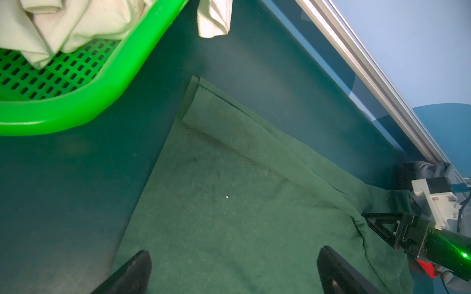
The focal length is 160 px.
Q: How far does the bright green perforated basket near 76,111 sit to either side of the jaws, in inches?
A: 3.5 inches to the left.
Q: Shift the hand to face the cream-white t-shirt near 63,22: how much over and up or down, in inches?
A: 5.9 inches to the left, 4.7 inches up.
Q: What's the along-axis gap between the gripper tips and the bright green perforated basket near 76,111, in inches?
A: 1.3 inches.
Q: Would moving the gripper 3 inches in its pointing direction leave it still before the cream-white t-shirt near 63,22? (Y/N)
A: Y.
